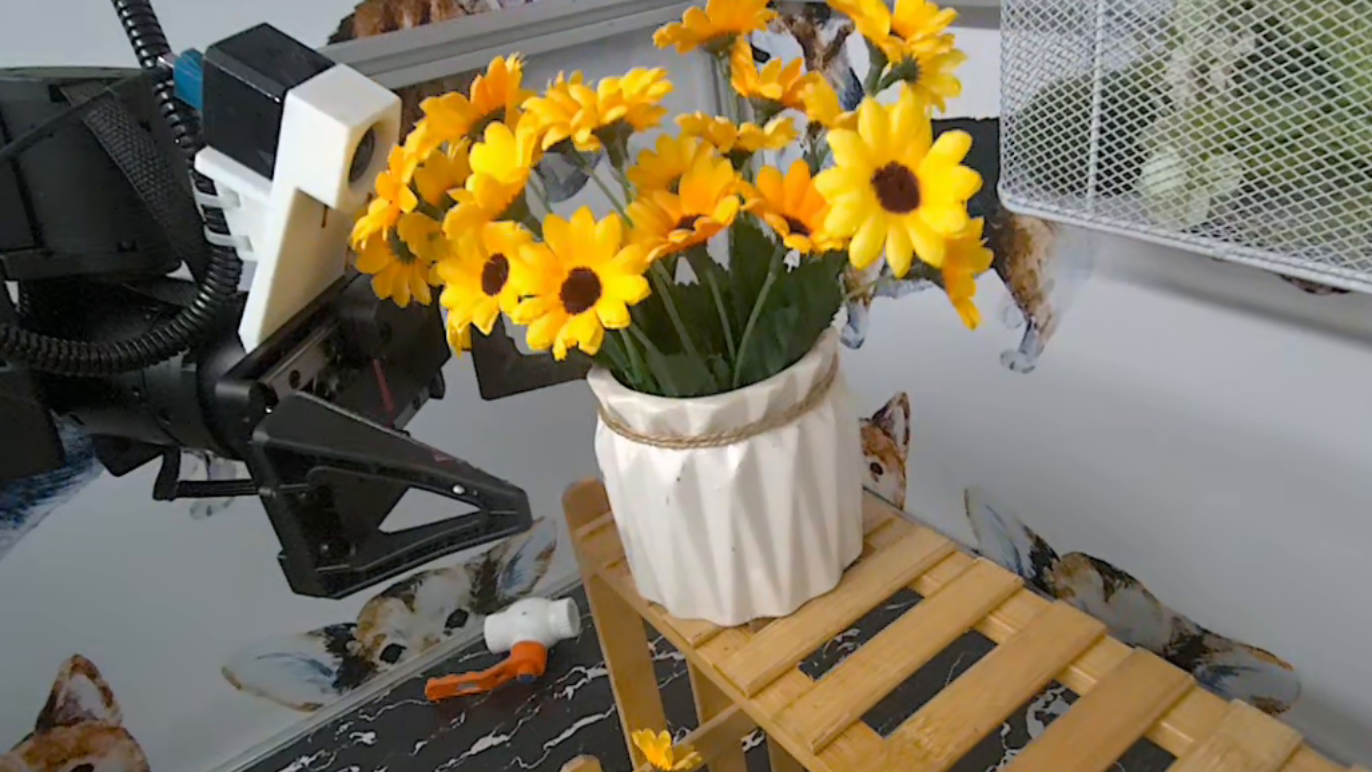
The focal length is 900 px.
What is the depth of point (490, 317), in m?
0.248
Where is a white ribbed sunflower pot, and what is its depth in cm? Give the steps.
Position in the image: (728, 472)
Edges: (612, 506), (858, 465)
Size in pixels = sqrt((858 - 612)^2 + (506 - 465)^2) = 249 px
Physical size: about 8.4 cm
Depth = focal length * physical size / size in pixels = 900 * 8.4 / 249 = 30.4 cm
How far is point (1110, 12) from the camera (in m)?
0.393
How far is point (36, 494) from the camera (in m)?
0.603
